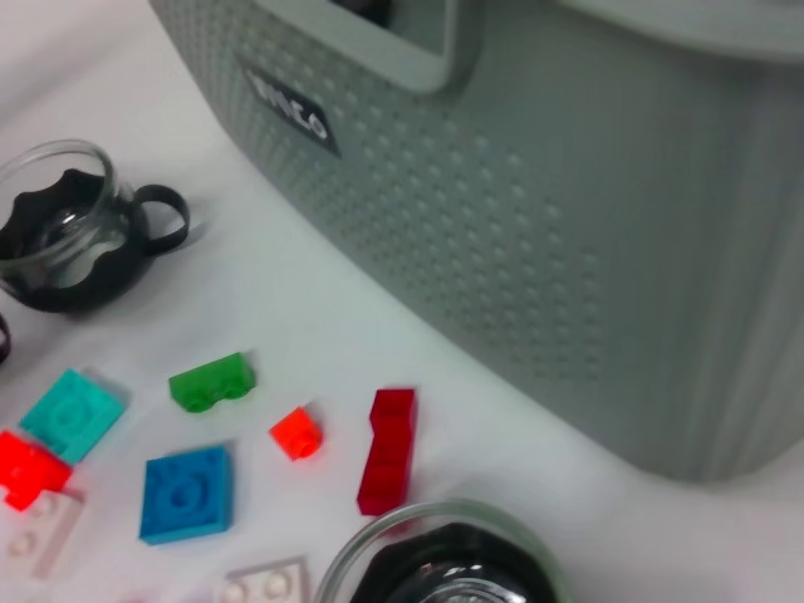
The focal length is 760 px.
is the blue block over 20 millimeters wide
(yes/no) Yes.
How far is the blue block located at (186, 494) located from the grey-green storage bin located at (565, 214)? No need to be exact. They're about 192 millimeters apart.
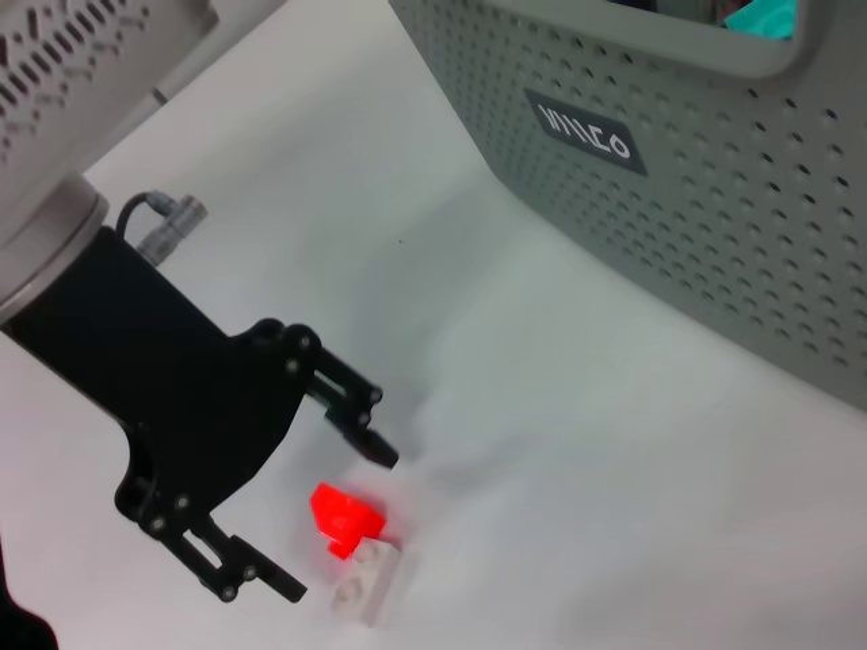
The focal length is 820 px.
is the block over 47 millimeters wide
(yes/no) No.
